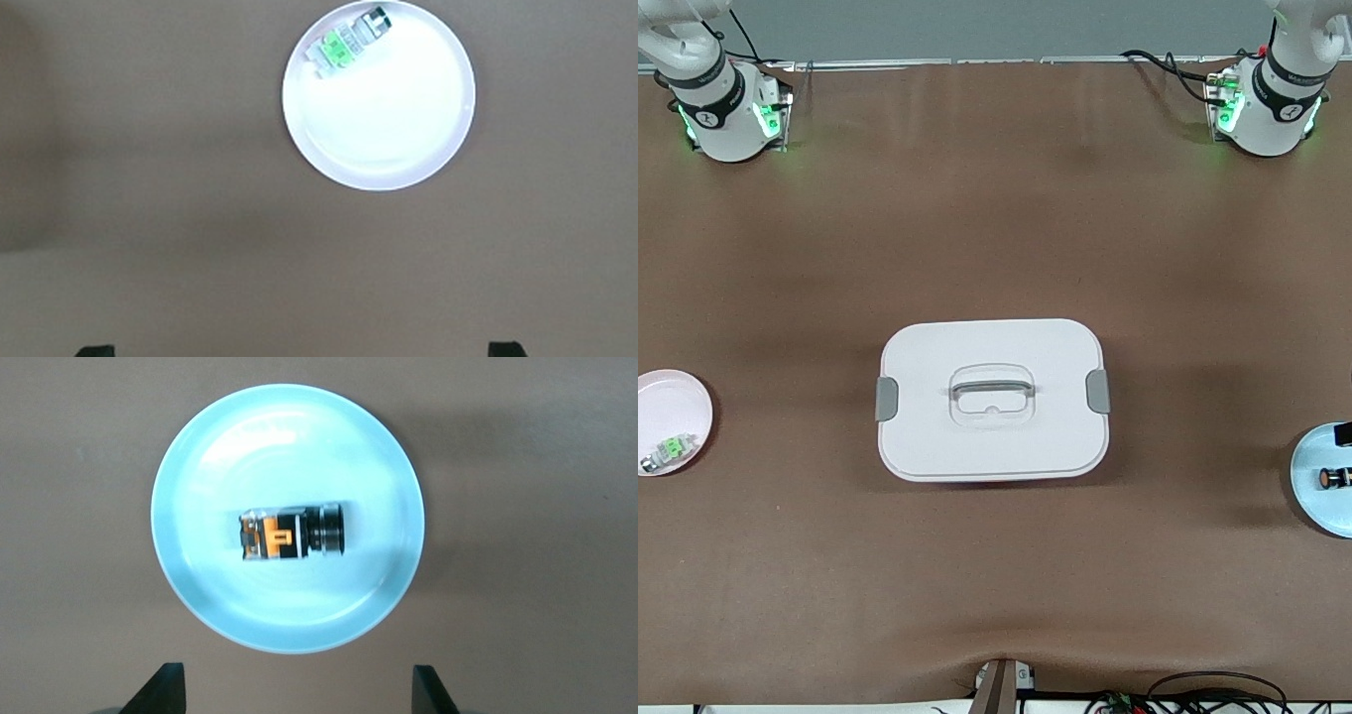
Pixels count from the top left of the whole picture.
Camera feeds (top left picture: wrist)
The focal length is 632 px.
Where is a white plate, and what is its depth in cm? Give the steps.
Position in the image: (389, 135)
Endpoints: (310, 163), (447, 26)
Size in pixels = sqrt((447 - 310)**2 + (163 - 26)**2) = 194 px
Actual size ~ 18.7 cm
Distance = focal length * actual size / size in pixels = 632 * 18.7 / 194 = 60.9 cm
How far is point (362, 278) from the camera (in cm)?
64.5
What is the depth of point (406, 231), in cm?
63.9
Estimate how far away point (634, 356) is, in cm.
65.5
